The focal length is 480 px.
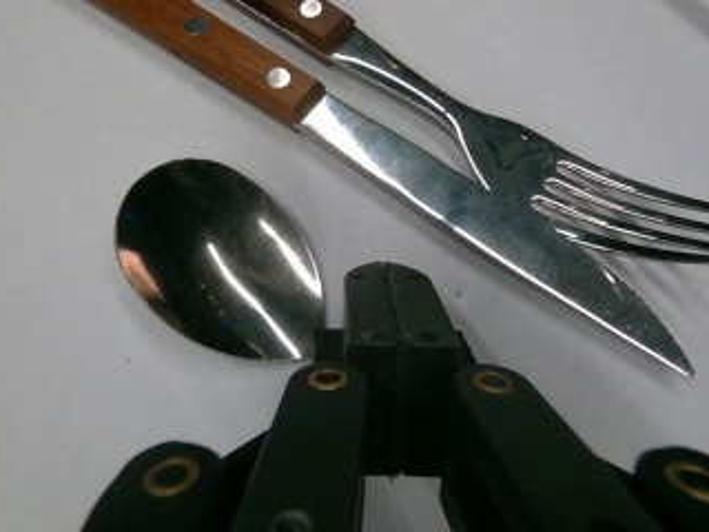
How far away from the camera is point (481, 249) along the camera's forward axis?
0.116 m

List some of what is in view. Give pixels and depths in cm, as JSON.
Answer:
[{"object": "spoon", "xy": [220, 260], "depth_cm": 11.2}, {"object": "fork", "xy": [530, 156], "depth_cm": 12.4}, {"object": "knife", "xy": [419, 167], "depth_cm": 12.0}]

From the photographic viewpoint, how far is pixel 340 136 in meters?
0.121

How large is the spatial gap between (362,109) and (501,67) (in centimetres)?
4.2

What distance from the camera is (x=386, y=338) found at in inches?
2.96

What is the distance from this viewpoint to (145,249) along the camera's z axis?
11.0 centimetres

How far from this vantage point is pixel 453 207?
11.8cm

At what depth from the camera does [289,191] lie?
0.120 m

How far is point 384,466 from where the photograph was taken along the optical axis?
0.077m

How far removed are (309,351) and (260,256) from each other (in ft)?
0.083

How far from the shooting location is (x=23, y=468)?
0.320ft

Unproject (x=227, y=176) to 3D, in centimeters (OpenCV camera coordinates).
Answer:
(-3.1, -2.2, 11.5)

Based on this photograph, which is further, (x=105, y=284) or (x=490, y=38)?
(x=490, y=38)

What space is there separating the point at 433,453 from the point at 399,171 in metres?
0.069

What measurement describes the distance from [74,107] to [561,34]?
137 mm

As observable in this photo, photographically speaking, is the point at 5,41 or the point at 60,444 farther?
the point at 5,41

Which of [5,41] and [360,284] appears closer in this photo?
[360,284]

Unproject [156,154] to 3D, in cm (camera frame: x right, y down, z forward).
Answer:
(-5.1, -2.9, 12.1)
